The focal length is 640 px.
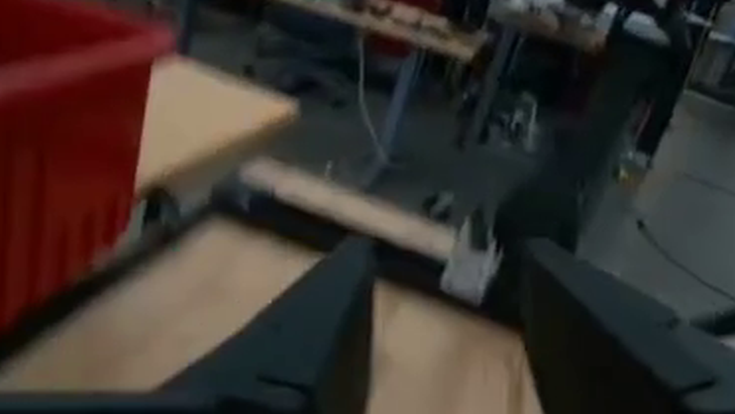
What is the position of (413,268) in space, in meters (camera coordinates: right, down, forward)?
(0.056, 0.073, 0.778)

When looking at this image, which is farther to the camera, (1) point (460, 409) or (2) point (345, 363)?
(1) point (460, 409)

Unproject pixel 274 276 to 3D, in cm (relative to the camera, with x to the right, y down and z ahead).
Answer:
(-10.0, 7.4, 71.1)

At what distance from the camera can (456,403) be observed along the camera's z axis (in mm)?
607

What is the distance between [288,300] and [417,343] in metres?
0.606

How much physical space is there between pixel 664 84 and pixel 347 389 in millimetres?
702

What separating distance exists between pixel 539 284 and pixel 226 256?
0.656m

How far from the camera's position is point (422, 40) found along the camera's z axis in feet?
9.266

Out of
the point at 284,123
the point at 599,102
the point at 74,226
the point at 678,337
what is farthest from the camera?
the point at 284,123

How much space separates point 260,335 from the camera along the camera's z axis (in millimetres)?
72

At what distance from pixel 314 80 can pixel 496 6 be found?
6.414 ft

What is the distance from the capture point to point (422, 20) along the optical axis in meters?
3.117

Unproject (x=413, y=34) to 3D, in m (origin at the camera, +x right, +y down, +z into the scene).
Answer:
(0.208, -0.779, 2.845)

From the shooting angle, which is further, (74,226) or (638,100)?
(638,100)

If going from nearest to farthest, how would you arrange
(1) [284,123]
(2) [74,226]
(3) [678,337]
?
(3) [678,337] < (2) [74,226] < (1) [284,123]

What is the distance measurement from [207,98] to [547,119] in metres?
2.109

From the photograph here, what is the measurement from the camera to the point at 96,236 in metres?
0.583

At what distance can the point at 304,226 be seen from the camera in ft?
2.627

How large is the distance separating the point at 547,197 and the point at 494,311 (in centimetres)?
14.9

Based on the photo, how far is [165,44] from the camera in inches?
21.11

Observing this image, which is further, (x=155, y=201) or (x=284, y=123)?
(x=284, y=123)

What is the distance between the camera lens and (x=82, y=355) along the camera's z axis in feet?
1.787

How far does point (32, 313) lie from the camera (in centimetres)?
56.8
